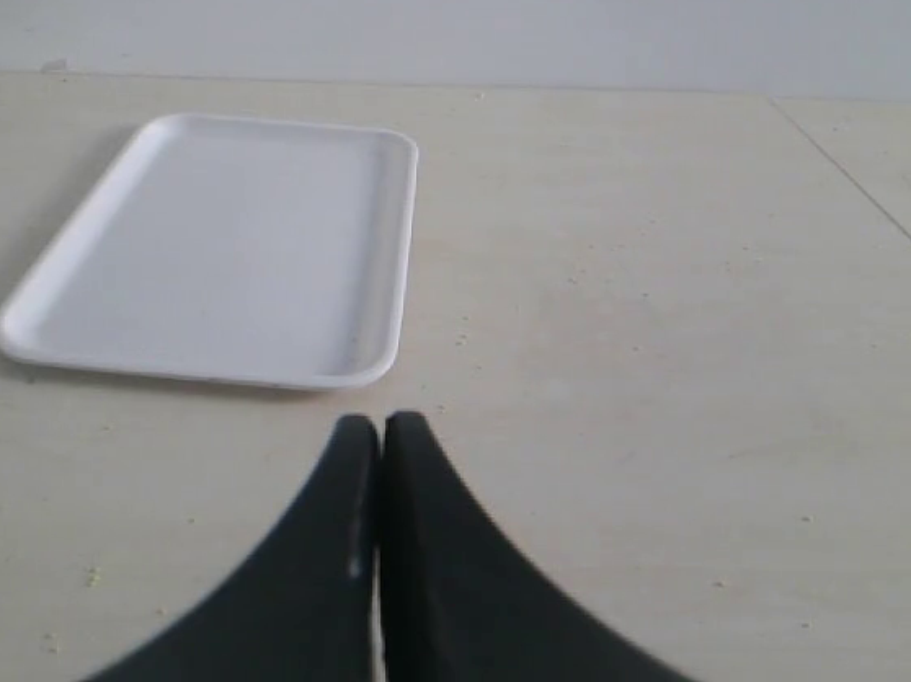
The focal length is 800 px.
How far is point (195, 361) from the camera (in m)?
0.389
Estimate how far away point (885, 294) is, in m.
0.467
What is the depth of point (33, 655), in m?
0.269
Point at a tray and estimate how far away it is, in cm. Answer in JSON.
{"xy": [235, 250], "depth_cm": 46.7}
